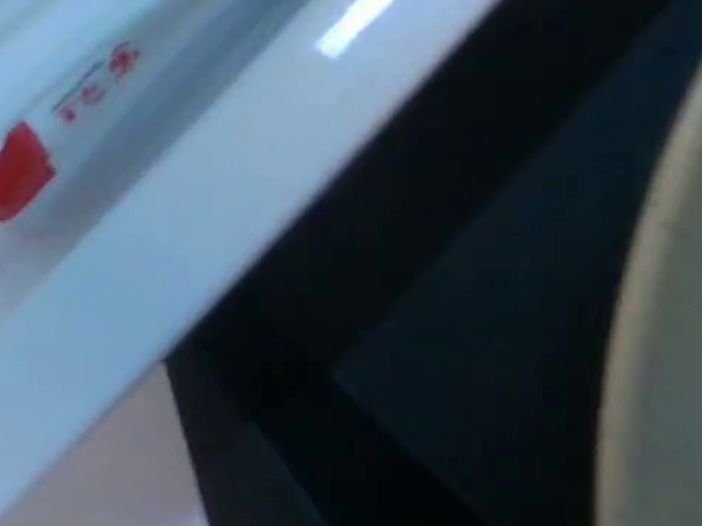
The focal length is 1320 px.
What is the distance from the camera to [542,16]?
23.2 centimetres

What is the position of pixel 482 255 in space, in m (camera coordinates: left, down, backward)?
(-0.024, -0.001, -0.237)

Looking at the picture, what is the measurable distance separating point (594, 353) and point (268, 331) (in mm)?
58

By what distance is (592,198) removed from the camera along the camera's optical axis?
23.4cm

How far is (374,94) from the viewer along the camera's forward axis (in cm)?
14.2

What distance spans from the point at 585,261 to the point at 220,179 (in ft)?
0.352

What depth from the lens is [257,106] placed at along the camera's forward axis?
0.469 feet

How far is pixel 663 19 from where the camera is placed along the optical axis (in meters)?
0.231

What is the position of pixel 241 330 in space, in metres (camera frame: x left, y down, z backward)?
(0.019, 0.011, -0.230)

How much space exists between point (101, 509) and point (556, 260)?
90mm

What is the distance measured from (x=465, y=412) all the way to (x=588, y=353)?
24mm

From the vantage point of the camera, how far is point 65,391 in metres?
0.148

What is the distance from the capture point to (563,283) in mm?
236

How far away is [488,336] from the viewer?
0.779 feet

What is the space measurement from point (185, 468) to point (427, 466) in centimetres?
4.2

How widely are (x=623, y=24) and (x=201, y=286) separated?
0.117 metres

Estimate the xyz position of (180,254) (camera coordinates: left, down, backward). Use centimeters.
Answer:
(1.8, -0.1, -14.5)

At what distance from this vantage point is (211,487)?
0.706 ft
